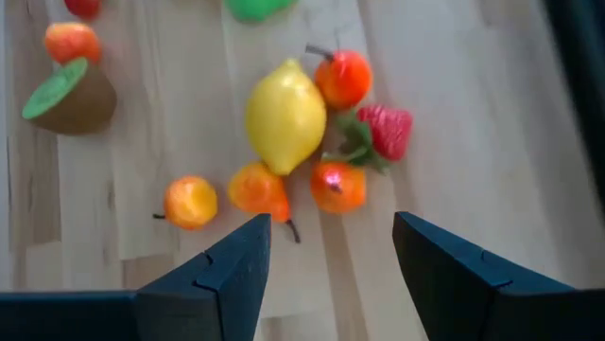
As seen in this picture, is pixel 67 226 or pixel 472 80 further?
pixel 67 226

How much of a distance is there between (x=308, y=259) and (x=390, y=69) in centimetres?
11.9

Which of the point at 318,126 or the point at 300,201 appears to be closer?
the point at 318,126

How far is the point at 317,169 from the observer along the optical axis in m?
0.154

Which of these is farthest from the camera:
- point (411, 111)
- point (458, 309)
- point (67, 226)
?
point (67, 226)

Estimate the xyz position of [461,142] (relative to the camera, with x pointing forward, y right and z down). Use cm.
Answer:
(16.5, 8.3, -1.5)

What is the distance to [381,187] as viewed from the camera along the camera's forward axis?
0.560 feet

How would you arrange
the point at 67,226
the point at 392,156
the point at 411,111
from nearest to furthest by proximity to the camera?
the point at 392,156 < the point at 411,111 < the point at 67,226

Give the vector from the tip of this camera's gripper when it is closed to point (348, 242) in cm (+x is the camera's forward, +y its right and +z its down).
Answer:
(6.2, 1.2, 2.1)

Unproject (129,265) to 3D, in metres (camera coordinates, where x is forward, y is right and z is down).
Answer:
(0.195, -0.114, 0.061)

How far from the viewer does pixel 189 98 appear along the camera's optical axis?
0.656 ft

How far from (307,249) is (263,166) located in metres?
0.054

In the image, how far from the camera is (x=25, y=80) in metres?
0.227

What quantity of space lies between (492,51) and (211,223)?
0.622 ft

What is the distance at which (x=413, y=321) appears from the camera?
16.0 cm

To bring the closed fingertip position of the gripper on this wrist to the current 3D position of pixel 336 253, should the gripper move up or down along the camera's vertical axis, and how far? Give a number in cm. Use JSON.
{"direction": "down", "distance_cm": 2.8}

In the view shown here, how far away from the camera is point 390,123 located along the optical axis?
0.489ft

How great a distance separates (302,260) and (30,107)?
186 mm

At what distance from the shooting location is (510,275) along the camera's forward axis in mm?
63

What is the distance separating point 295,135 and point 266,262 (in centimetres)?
7.2

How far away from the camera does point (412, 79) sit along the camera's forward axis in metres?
0.174

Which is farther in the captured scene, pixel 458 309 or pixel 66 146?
pixel 66 146

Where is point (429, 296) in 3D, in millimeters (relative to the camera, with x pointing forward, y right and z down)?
(81, 32, 34)

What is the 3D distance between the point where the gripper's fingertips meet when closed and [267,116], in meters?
0.069

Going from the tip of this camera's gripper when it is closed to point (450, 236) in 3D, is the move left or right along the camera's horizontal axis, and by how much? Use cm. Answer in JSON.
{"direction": "right", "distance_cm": 2.8}

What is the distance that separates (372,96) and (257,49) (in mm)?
79

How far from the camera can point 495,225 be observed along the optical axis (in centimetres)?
15.8
